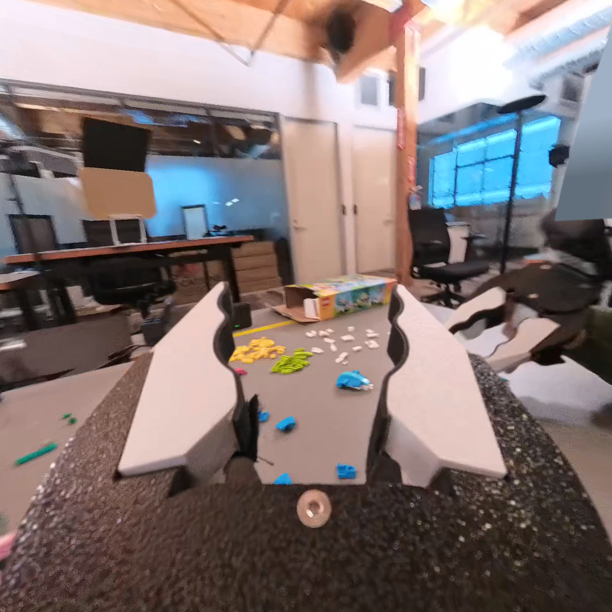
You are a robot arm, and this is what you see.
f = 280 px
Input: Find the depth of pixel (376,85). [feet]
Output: 14.9
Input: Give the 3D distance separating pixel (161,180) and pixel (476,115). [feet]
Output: 15.0
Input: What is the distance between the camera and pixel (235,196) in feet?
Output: 13.2
